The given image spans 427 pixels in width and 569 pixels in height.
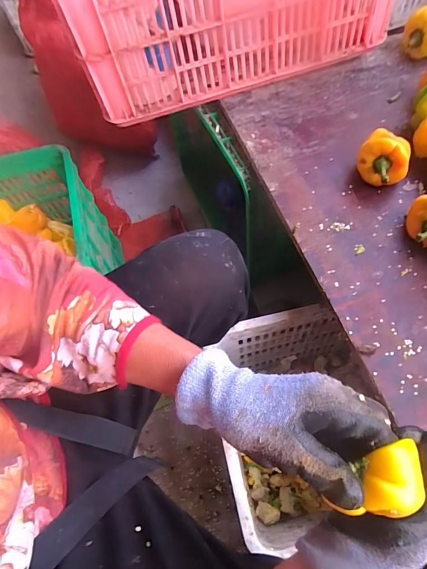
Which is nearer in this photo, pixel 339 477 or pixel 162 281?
pixel 339 477

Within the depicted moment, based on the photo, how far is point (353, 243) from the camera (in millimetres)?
520

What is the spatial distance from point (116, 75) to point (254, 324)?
0.48 meters

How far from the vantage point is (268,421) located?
0.19 m

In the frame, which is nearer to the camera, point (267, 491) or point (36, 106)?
point (267, 491)

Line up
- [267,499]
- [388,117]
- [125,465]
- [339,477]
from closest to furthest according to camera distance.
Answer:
[339,477]
[125,465]
[267,499]
[388,117]

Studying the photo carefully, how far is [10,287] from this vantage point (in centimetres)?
25.3

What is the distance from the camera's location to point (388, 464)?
0.18 m

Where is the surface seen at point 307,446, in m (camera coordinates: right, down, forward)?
(0.061, 0.105, 0.186)

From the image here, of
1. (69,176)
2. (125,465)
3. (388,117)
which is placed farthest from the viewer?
(69,176)

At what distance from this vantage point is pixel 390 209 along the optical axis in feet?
1.83

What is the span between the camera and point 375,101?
2.377 feet

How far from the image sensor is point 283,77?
29.75 inches

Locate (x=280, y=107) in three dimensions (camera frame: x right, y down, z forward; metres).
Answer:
(0.140, -0.328, 0.718)

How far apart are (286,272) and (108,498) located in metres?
0.68

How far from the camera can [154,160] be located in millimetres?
1279

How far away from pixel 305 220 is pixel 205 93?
0.35 m

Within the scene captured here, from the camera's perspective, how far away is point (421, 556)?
174 millimetres

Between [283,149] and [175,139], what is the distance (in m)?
0.59

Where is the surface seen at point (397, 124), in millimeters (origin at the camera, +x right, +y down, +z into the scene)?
(371, -301, 693)

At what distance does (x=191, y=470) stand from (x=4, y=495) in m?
0.54

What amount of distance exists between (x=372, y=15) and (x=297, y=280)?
52.0cm
